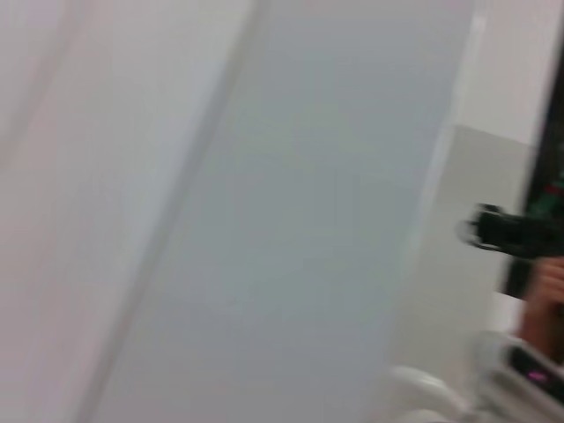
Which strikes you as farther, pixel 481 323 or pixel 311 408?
pixel 481 323

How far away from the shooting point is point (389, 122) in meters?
0.874

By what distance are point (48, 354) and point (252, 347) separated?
11.07 inches

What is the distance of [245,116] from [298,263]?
10.53 inches

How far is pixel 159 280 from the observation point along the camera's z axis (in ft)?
2.800

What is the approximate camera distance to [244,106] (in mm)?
911

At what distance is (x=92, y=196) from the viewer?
698 millimetres

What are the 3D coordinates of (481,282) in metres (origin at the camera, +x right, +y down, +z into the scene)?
(0.632, 0.212, 1.665)

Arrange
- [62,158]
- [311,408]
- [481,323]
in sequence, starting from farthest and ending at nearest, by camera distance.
[481,323] > [311,408] > [62,158]

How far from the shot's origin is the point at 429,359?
5.300ft

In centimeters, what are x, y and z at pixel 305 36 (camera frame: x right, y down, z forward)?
(5.0, -30.7, 93.4)

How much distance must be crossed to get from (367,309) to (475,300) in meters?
0.982

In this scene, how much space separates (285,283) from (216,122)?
298 millimetres

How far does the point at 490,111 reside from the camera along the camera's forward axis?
181.3 centimetres

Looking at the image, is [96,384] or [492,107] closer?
[96,384]

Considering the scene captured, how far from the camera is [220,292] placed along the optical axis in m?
0.836

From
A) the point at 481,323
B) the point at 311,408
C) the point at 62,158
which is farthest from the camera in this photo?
the point at 481,323

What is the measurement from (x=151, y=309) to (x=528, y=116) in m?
1.490

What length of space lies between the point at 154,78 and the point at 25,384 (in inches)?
17.19

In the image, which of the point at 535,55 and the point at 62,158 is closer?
the point at 62,158

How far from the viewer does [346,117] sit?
885mm

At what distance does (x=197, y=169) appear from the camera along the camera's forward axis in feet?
2.931

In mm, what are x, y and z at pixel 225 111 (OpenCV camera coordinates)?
(-87, -174, 910)
